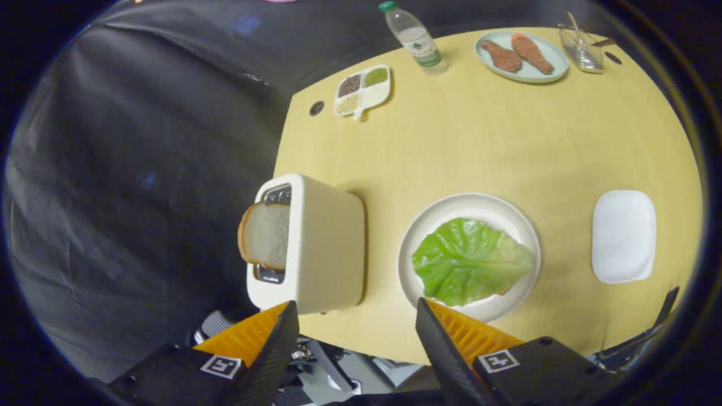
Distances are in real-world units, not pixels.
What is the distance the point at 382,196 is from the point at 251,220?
0.241m

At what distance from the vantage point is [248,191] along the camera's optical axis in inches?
32.62

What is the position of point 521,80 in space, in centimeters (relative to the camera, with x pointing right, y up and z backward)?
(30.9, 27.8, -32.7)

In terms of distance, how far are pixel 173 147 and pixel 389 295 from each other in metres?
0.799

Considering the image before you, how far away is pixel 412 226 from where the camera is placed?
0.359 meters

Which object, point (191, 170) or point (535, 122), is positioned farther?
point (191, 170)

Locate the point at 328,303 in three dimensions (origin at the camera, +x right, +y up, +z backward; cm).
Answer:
(-4.7, -16.6, -31.6)

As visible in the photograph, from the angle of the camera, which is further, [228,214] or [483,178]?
[228,214]

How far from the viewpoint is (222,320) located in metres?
0.513

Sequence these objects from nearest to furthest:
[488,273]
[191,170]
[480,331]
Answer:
[480,331], [488,273], [191,170]

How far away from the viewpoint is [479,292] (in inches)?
11.35

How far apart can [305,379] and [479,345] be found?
3.327 ft

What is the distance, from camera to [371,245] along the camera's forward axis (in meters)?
0.425

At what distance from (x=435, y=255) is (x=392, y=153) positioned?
23.8cm

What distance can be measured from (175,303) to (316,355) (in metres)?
0.553

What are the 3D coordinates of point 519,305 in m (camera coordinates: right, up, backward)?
(0.227, -0.164, -0.257)

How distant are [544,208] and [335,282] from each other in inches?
13.38

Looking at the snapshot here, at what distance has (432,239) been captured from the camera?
0.347 metres

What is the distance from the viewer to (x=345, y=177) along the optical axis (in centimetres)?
50.7

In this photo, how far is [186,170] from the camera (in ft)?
2.095

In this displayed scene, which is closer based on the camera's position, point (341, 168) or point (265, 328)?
point (265, 328)

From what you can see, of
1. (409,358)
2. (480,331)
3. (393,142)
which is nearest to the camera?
(480,331)

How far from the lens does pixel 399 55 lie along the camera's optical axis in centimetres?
54.1
